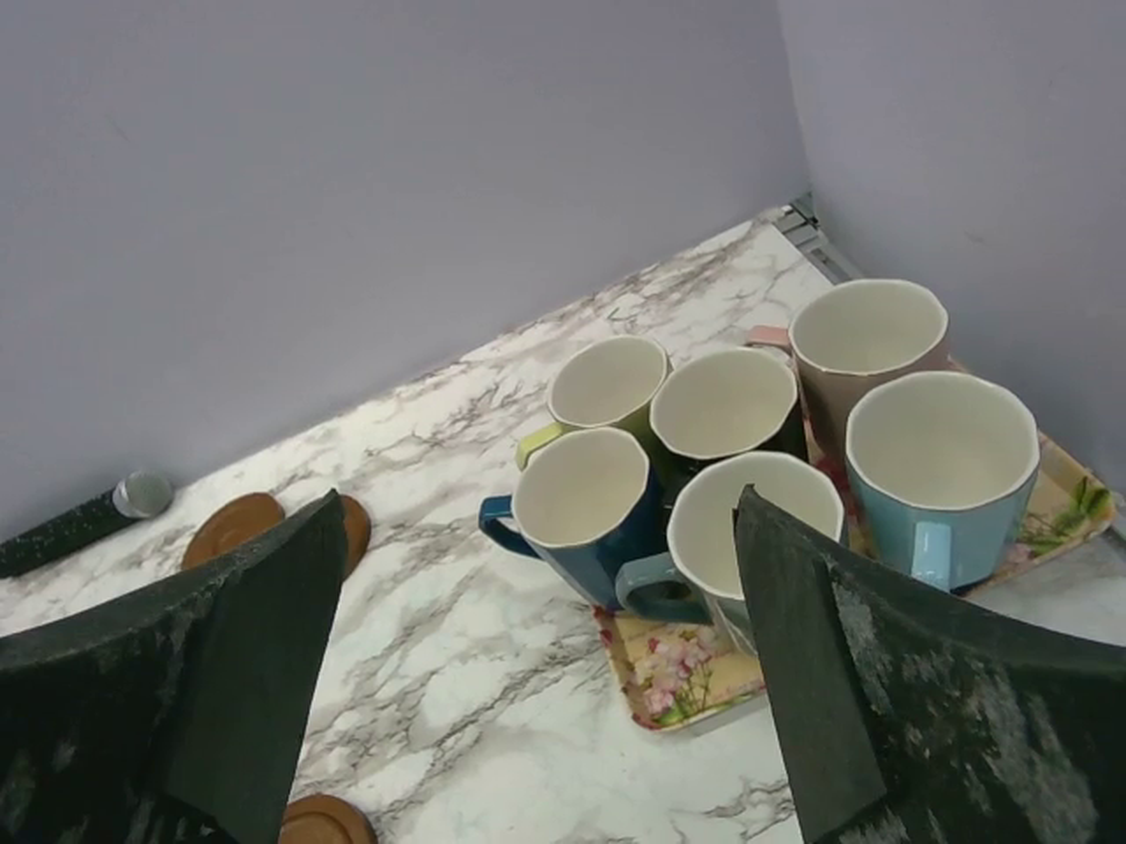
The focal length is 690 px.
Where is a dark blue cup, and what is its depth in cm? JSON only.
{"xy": [584, 505], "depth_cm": 40.4}
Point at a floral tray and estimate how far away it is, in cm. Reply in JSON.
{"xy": [678, 672], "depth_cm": 41.7}
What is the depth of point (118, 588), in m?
0.695
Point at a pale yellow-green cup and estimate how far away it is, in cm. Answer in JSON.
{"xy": [604, 387], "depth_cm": 45.5}
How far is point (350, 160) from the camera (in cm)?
59.2
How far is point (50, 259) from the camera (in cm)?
58.9
